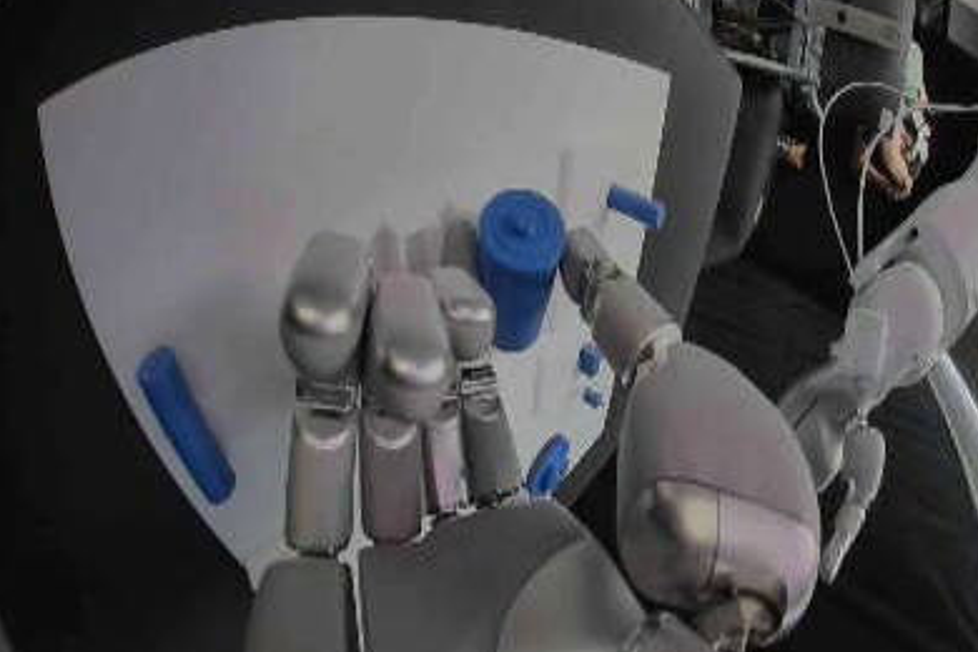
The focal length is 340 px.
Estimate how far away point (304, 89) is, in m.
0.085
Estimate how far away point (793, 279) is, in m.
2.393
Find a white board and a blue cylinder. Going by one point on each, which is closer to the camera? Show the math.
White board: at (284, 126), depth: about 8.5 cm
Blue cylinder: at (522, 234), depth: about 14.0 cm
Comparison: 8.5 < 14.0
Closer: white board
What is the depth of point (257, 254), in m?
0.091
